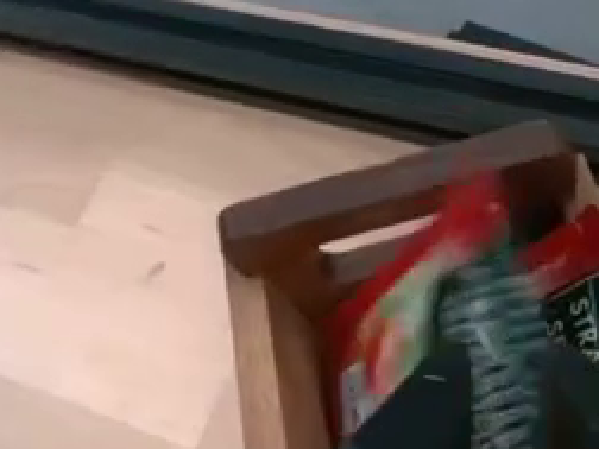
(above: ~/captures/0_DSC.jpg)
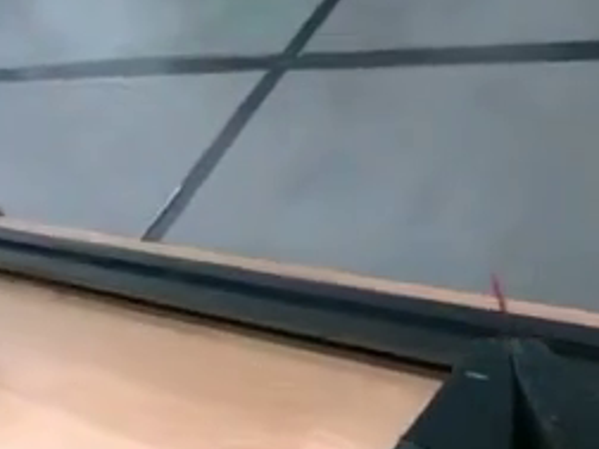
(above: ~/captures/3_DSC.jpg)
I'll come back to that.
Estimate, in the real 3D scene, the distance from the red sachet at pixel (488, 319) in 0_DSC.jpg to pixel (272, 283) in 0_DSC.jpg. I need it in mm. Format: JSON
{"answer_mm": 47}
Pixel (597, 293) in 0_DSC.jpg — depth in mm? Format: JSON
{"answer_mm": 139}
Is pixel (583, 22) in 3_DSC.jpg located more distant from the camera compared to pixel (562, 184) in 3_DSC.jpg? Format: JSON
{"answer": true}
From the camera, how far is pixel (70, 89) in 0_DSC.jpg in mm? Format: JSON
{"answer_mm": 273}
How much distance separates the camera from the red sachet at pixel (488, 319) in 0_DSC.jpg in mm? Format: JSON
{"answer_mm": 141}
